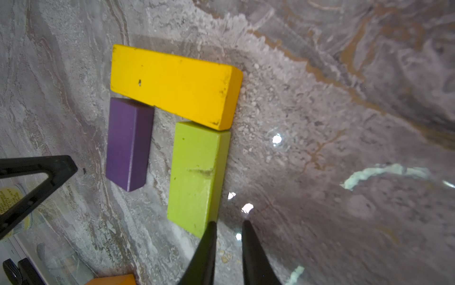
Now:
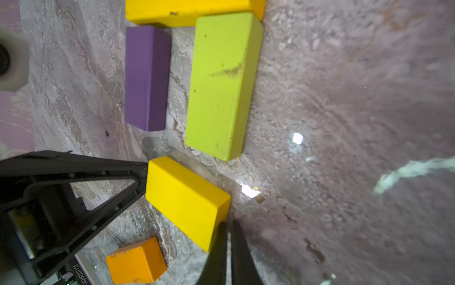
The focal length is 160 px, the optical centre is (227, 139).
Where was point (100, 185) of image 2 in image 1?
[74, 216]
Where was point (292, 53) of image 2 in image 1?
[252, 159]
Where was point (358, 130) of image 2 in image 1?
[294, 227]
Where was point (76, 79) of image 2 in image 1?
[51, 108]
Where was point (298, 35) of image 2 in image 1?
[256, 148]
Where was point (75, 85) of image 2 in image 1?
[48, 114]
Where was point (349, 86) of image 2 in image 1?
[289, 195]
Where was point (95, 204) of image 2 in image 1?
[69, 233]
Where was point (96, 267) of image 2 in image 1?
out of view
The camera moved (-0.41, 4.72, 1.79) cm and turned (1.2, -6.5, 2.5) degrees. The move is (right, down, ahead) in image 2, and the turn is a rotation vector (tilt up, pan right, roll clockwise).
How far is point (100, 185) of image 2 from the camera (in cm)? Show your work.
Same point in image 1: (74, 216)
Lens distortion: small, but non-square pixels can throw off triangulation
Depth ≈ 19.4 cm
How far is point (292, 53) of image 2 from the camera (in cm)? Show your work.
Same point in image 1: (252, 159)
Lens distortion: small, but non-square pixels can throw off triangulation
Depth ≈ 7.1 cm
